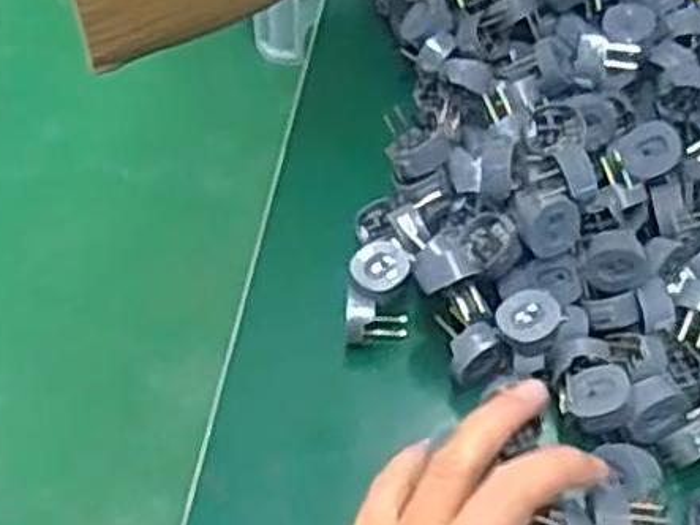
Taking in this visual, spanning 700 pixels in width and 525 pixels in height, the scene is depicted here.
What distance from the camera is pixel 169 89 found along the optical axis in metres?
1.595

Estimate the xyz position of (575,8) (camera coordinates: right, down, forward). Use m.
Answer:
(0.118, -0.132, 0.522)

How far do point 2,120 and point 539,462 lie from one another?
148.1 centimetres

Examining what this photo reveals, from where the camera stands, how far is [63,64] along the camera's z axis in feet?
5.722

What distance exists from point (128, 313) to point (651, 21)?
3.291 feet

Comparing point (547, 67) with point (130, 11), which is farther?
point (130, 11)

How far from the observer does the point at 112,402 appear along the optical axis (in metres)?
1.274

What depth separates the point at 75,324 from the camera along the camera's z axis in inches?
53.93

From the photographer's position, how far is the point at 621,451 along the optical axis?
0.399 m

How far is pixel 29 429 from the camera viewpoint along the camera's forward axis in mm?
1270

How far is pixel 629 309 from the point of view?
43.7 centimetres

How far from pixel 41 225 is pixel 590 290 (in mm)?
1205

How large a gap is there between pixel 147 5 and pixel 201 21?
0.132 ft

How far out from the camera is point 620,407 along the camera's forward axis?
40.6 centimetres

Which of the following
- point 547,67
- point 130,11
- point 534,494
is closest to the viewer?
point 534,494

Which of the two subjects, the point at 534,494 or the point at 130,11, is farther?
the point at 130,11

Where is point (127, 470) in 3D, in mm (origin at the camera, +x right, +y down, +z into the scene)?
(-276, 259, 1232)

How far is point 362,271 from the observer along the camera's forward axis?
457mm

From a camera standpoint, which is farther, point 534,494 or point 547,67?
point 547,67

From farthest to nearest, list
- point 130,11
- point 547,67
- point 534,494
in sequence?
1. point 130,11
2. point 547,67
3. point 534,494

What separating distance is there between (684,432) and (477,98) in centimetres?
21.1

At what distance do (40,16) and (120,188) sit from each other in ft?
1.666

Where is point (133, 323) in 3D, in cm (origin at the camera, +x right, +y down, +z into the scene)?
(-29.4, 8.4, 135.7)
